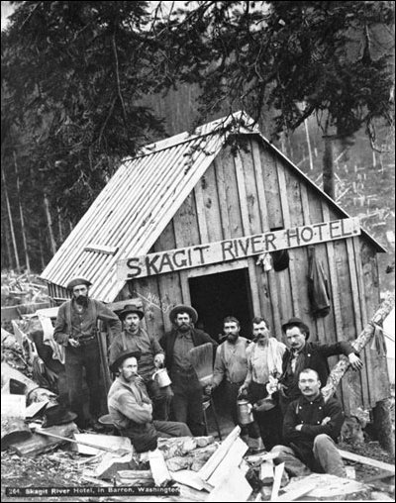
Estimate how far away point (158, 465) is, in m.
5.695
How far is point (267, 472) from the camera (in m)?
5.762
